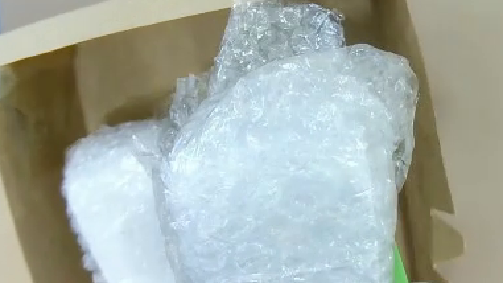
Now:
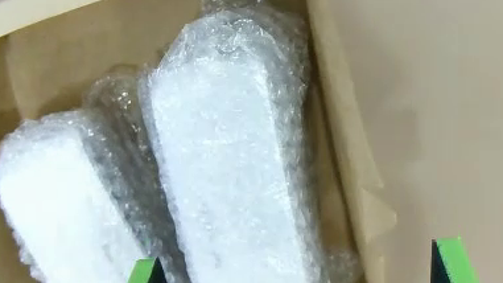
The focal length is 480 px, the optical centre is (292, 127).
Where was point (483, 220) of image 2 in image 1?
out of view
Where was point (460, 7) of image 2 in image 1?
out of view
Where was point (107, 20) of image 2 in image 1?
[182, 34]
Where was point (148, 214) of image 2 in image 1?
hidden
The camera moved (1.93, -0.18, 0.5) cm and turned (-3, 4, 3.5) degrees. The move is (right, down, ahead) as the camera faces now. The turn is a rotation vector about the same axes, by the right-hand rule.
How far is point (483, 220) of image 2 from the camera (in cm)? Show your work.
In image 1: out of view, so can't triangulate
Depth ≈ 27.1 cm
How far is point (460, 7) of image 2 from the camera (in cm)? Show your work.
In image 1: out of view, so can't triangulate
Depth ≈ 24.4 cm
